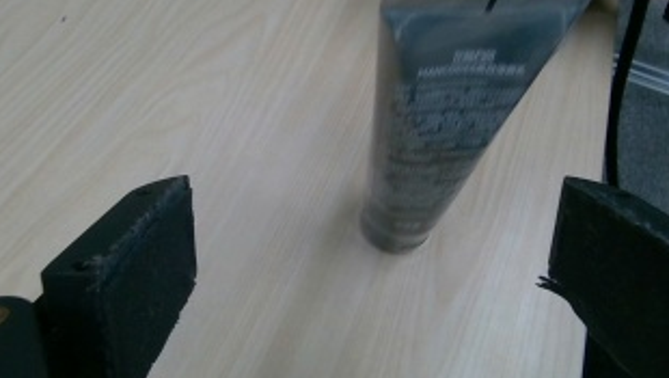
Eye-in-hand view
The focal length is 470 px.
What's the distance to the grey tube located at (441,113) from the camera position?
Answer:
The grey tube located at (441,113) is at a depth of 15.4 cm.
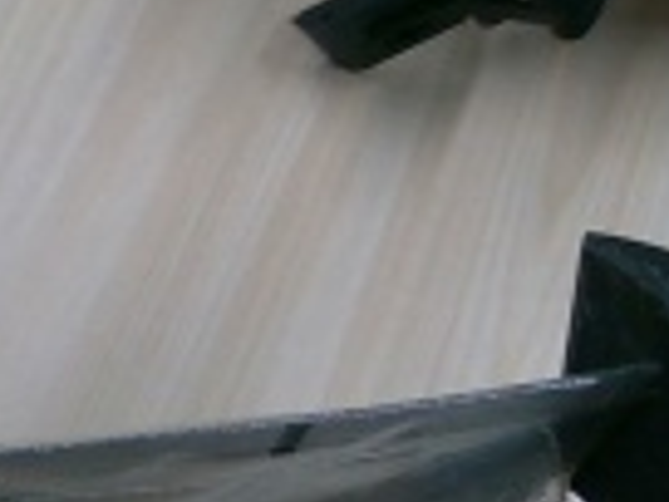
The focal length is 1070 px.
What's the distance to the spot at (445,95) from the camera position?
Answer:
The spot at (445,95) is at a depth of 30.9 cm.
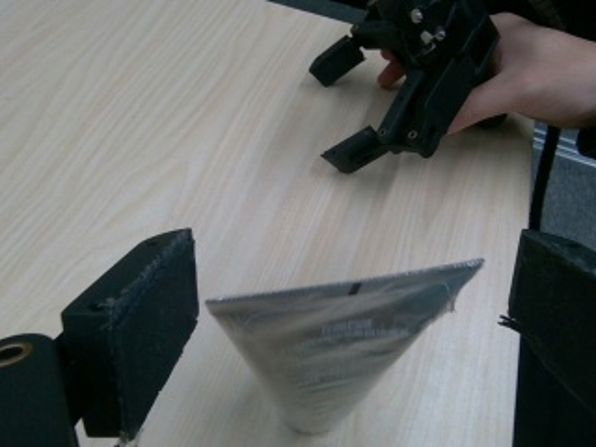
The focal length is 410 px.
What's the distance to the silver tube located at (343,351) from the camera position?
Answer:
The silver tube located at (343,351) is at a depth of 10.9 cm.
